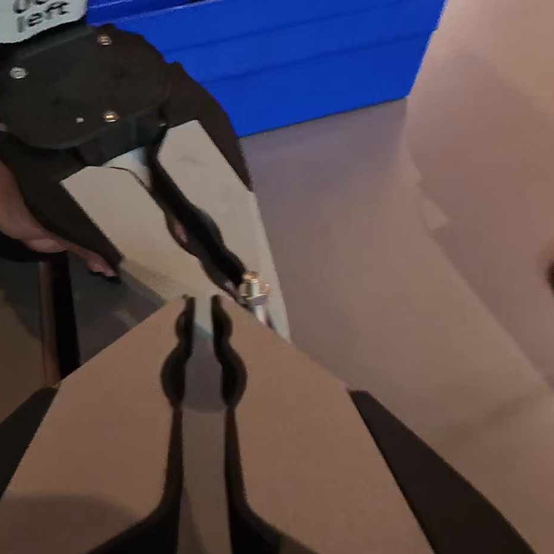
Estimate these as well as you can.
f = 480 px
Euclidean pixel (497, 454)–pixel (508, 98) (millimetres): 328
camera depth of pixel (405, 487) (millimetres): 75
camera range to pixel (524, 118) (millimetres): 430
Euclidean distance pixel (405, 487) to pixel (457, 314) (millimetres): 221
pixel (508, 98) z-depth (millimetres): 453
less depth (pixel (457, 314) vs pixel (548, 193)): pixel (457, 314)
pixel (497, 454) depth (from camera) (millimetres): 224
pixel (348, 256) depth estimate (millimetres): 314
